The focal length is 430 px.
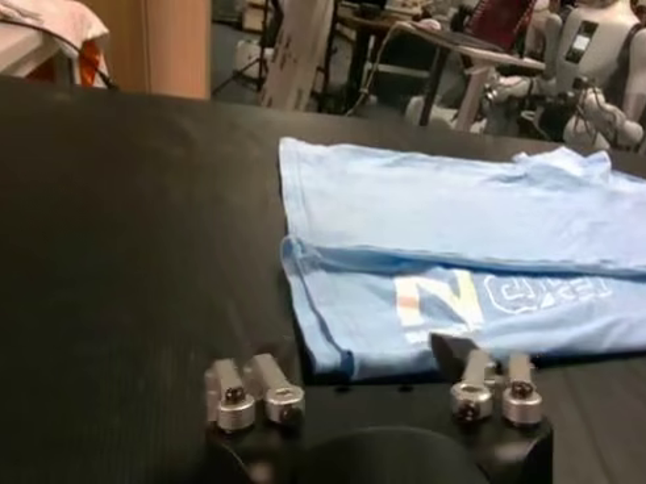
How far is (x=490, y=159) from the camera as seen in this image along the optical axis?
1.821 ft

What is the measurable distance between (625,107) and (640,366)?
190.5 cm

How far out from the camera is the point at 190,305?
0.834ft

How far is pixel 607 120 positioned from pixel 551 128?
0.42 metres

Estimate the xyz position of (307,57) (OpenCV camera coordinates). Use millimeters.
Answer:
(-85, -1026, 2407)

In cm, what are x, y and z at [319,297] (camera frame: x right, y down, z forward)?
(-0.2, 3.4, 26.8)

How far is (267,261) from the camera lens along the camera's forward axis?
30.2 cm

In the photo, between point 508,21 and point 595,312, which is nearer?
point 595,312

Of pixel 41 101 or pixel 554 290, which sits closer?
pixel 554 290

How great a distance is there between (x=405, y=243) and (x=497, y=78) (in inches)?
79.94

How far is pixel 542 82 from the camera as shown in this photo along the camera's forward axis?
6.518 feet

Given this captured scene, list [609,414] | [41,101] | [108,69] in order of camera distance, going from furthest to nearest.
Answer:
[108,69], [41,101], [609,414]

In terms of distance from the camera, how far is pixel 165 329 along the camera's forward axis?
0.24 m

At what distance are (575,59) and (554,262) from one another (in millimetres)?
1888

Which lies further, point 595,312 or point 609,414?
point 595,312

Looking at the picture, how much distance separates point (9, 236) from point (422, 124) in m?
2.48

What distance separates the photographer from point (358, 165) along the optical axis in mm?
460

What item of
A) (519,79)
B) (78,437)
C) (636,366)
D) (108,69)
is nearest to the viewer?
(78,437)

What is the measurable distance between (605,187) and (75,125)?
0.62 metres

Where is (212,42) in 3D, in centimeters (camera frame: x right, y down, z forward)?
(-115.3, -208.7, 458.8)

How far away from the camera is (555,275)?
0.34m

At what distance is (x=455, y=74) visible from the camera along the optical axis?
124.85 inches

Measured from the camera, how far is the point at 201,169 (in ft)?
1.30
